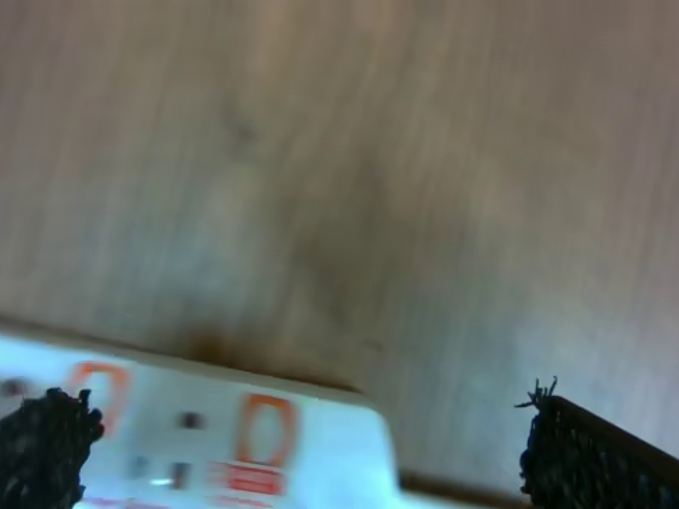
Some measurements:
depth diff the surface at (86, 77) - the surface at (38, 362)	0.024 metres.
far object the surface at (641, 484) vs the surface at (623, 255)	The surface at (623, 255).
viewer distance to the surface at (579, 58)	0.192 metres.
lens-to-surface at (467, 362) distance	0.181 metres.
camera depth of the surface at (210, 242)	0.169 metres.
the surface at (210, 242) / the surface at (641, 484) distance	0.141 metres.
